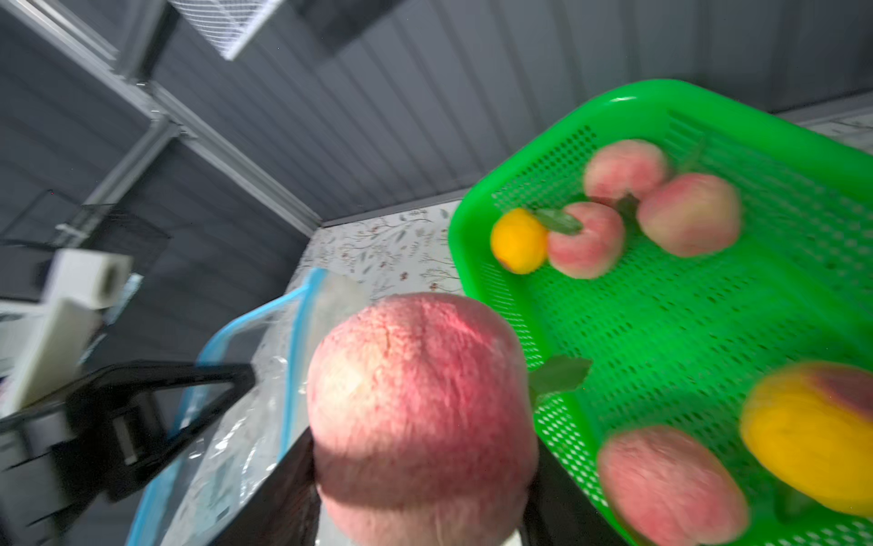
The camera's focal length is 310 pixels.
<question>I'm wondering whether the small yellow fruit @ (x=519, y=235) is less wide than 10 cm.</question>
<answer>Yes.</answer>
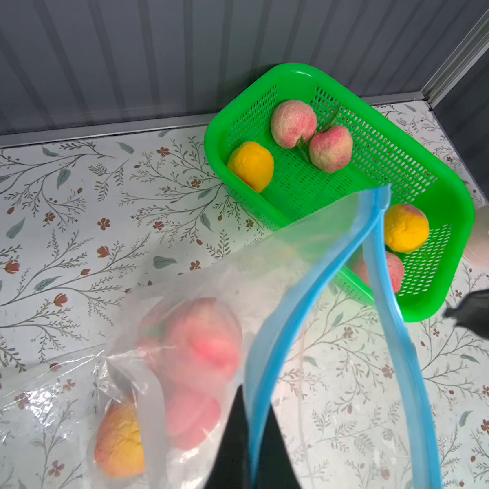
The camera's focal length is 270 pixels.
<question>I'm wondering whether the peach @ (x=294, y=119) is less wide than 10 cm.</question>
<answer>Yes.</answer>
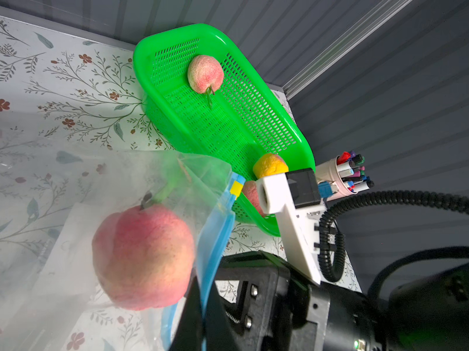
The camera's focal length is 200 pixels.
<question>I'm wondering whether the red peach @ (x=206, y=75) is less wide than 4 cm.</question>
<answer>No.</answer>
